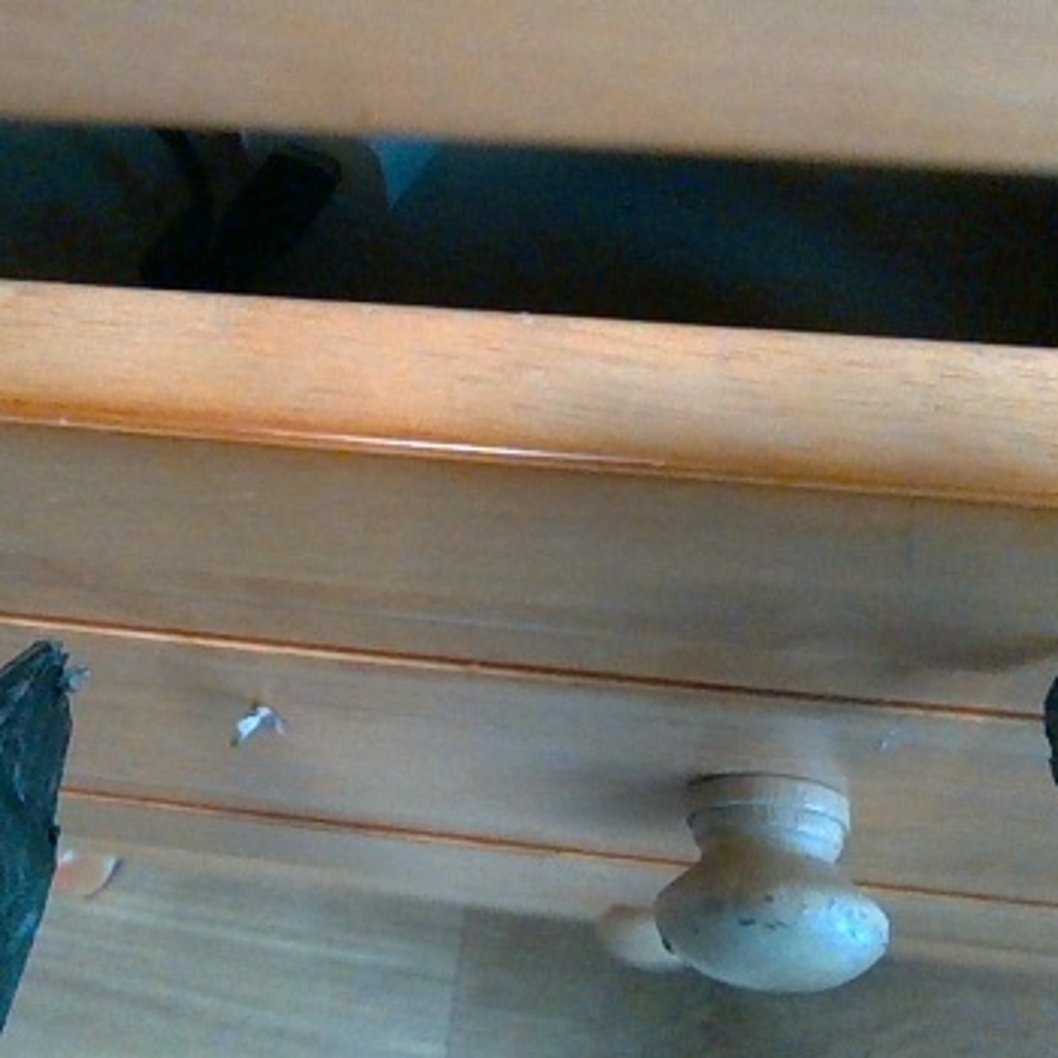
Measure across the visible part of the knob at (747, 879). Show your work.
Real span ~ 2.1 cm
Endpoints: (741, 988), (754, 771)
Span in pixels = sqrt((754 - 741)**2 + (988 - 771)**2) = 217 px
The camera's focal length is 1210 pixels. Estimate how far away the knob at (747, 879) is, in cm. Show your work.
Depth = focal length * real span / span in pixels = 1210 * 2.1 / 217 = 11.7 cm
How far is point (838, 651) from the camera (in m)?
0.10
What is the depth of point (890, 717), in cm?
11.0
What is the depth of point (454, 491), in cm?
8.6
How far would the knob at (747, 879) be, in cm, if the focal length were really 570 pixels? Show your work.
Depth = focal length * real span / span in pixels = 570 * 2.1 / 217 = 5.5 cm
